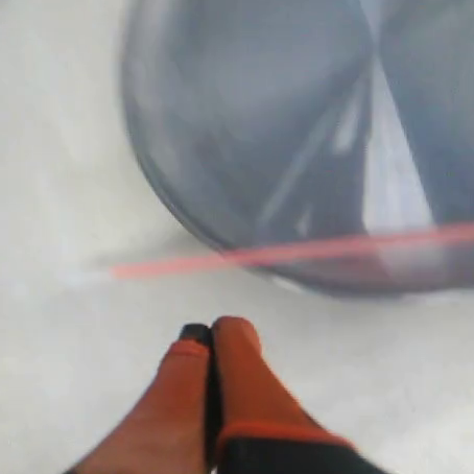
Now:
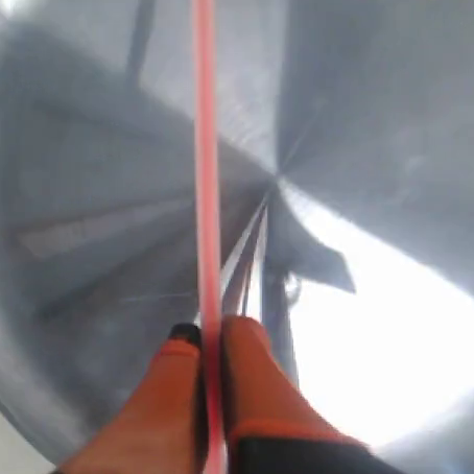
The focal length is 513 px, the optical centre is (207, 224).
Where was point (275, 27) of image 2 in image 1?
out of view
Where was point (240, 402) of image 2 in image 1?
on the gripper
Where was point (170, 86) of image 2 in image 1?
out of view
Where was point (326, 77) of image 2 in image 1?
out of view
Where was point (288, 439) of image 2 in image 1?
on the gripper
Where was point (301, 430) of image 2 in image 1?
on the gripper
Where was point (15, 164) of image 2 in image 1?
out of view
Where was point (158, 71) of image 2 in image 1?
out of view
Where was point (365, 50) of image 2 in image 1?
out of view
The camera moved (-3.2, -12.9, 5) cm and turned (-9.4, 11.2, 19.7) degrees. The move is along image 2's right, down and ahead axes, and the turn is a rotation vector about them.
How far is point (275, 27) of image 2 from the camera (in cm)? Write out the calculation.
Match in image 1: out of view, so can't triangulate
Depth by eye: about 18.7 cm
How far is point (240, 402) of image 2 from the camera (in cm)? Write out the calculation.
Match in image 1: it moves with the camera, so can't triangulate
Depth by eye: about 8.1 cm
